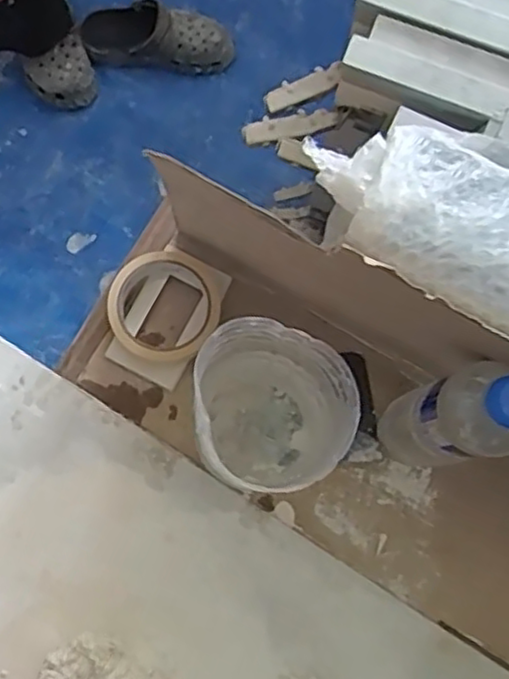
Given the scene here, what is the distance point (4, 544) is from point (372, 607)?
0.316m

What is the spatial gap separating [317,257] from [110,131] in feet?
2.949

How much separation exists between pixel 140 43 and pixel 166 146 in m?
0.201

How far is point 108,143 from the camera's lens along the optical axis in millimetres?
1224

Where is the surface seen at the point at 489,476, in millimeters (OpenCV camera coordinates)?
(209, 122, 628)

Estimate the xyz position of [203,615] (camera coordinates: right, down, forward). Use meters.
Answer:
(-0.043, 0.231, 0.573)

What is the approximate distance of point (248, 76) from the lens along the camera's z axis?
51.37 inches

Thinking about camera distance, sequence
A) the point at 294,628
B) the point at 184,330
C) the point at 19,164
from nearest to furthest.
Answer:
1. the point at 294,628
2. the point at 184,330
3. the point at 19,164

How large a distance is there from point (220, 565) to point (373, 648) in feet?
0.464

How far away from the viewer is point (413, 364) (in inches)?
25.13

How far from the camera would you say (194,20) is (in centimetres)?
124.3

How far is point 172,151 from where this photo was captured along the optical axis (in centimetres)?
121.7

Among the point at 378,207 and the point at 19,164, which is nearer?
the point at 378,207

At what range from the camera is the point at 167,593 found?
1.888 ft

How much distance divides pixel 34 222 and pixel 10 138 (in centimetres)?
18.7

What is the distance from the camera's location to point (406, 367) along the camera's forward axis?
0.641 meters

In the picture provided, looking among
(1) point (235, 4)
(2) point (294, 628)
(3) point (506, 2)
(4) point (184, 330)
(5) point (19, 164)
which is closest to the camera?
(3) point (506, 2)

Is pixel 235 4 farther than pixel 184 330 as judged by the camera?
Yes

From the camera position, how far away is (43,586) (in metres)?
0.571

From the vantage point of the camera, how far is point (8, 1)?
1135mm

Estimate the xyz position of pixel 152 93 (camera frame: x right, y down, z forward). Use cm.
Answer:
(-18.6, -44.7, 124.3)

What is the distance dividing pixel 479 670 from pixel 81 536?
1.139 ft
